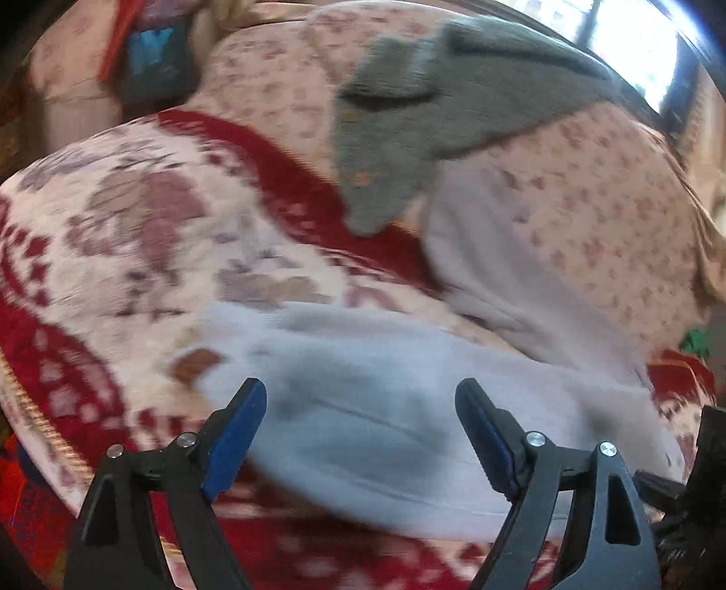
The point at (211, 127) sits 35.5 cm from the camera.
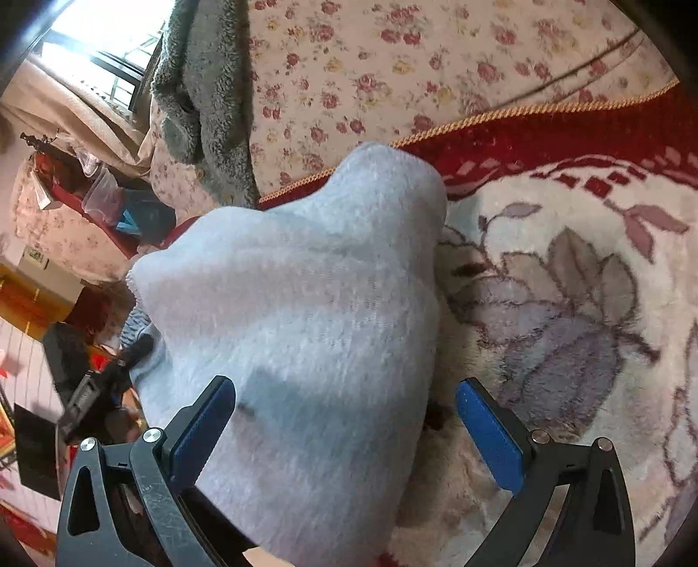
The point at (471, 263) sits 17.4 cm from the camera.
